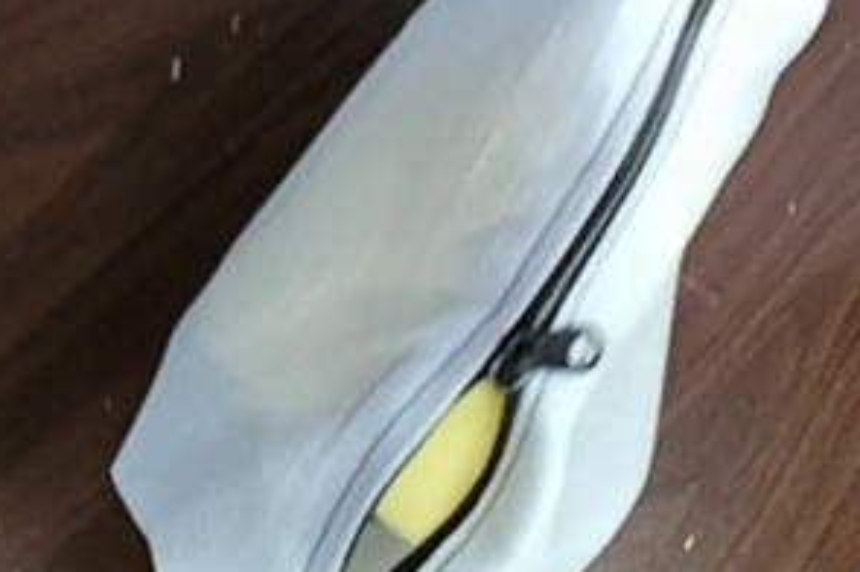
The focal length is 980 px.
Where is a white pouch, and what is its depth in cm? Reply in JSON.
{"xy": [479, 232], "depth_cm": 16.8}
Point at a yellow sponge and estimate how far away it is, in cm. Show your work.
Location: (430, 491)
Edges: (396, 532), (505, 395)
Apparent size = √((505 - 396)² + (532 - 395)²) = 175 px
Actual size ≈ 2.9 cm
Depth = focal length · actual size / apparent size = 980 · 2.9 / 175 = 16.2 cm
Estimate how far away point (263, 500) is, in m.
0.158
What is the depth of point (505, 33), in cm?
18.7
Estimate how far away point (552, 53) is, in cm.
17.6
